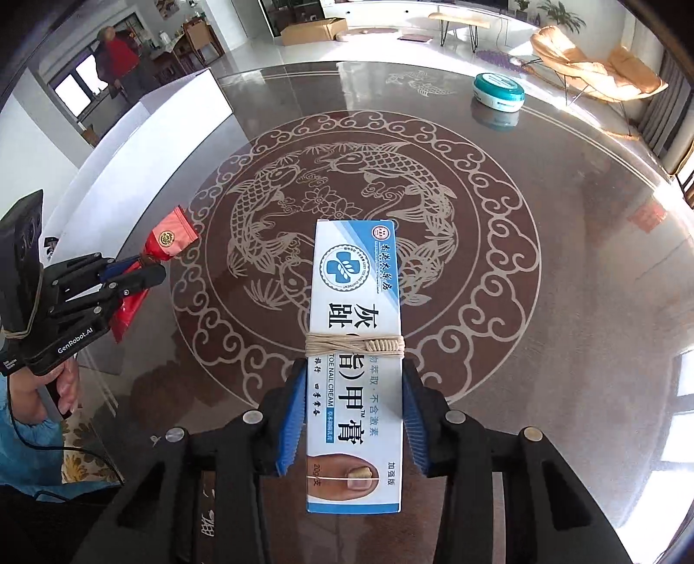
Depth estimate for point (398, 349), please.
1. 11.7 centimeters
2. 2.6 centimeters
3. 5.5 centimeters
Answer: 1. 11.7 centimeters
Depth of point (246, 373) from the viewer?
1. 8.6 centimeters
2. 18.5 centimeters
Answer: 2. 18.5 centimeters
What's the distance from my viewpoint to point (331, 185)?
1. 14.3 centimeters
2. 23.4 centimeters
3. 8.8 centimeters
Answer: 2. 23.4 centimeters
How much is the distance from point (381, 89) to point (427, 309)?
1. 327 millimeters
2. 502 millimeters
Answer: 1. 327 millimeters
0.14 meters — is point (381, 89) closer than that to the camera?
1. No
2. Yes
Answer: 1. No
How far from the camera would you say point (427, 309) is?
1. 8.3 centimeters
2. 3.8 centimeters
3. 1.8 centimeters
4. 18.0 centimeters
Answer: 4. 18.0 centimeters
